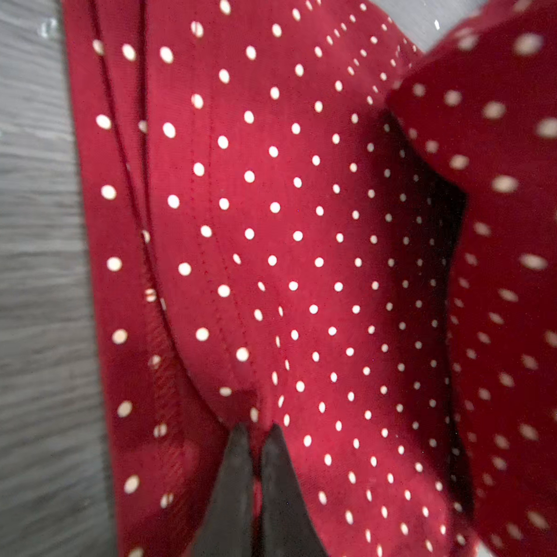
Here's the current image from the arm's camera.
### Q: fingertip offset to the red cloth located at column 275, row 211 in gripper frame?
8 mm right / 57 mm up / 36 mm forward

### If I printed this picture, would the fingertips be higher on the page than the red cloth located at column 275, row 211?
no

